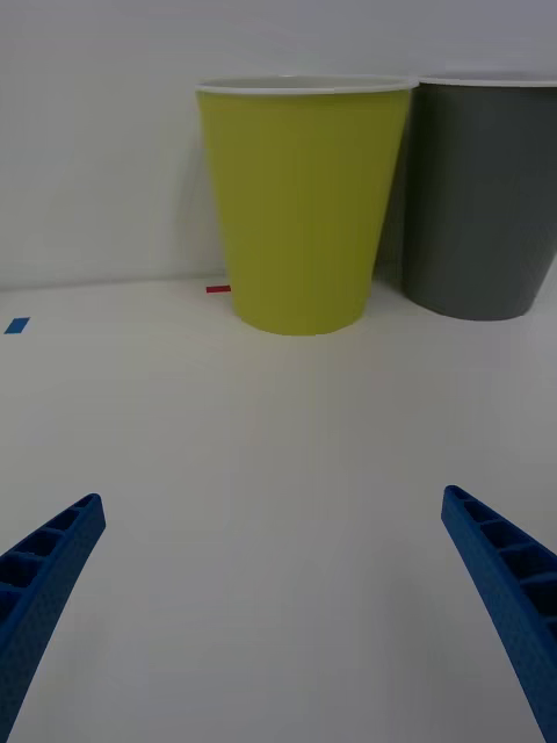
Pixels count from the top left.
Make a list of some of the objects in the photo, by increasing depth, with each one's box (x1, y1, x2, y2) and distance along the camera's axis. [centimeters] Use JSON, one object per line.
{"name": "yellow paper cup", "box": [197, 77, 414, 336], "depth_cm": 38.0}
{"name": "dark gray paper cup", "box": [403, 78, 557, 320], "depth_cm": 45.4}

